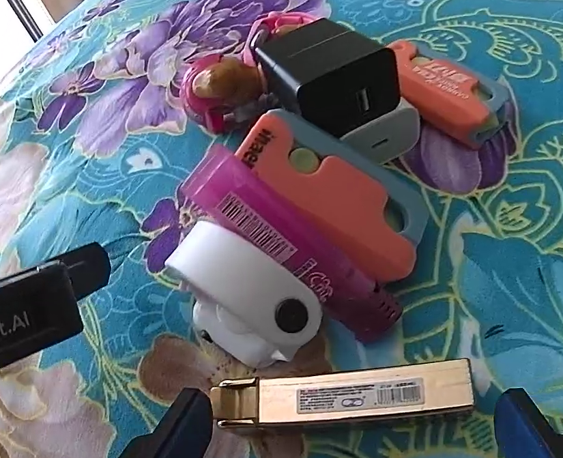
Operator: What's the z-distance of point <387, 285> from the camera? Reply in plain English.
Robot: Seen from the camera, point <387, 285> lies at a depth of 14.7 centimeters.
Operator: Would you say point <323, 16> lies more than 13 centimeters from where the camera is? Reply YES or NO.
Robot: YES
Operator: Looking at this photo, is point <502, 108> or point <120, 10> farther from where the picture was taken? Reply in plain English.
Robot: Comparing how far point <502, 108> and point <120, 10> are from the camera, the farther is point <120, 10>.
Operator: Would you say point <224, 7> lies more than 20 centimeters from where the camera is? Reply YES or NO.
Robot: YES
